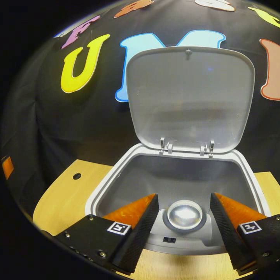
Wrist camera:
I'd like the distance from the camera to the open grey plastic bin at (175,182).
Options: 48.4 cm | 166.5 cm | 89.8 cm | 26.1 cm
26.1 cm
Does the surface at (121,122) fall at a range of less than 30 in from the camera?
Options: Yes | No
Yes
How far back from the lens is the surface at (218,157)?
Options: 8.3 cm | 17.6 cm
17.6 cm
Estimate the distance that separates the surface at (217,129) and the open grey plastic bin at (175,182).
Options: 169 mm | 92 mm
169 mm
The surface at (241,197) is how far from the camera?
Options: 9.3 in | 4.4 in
4.4 in
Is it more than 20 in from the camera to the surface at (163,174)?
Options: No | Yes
No
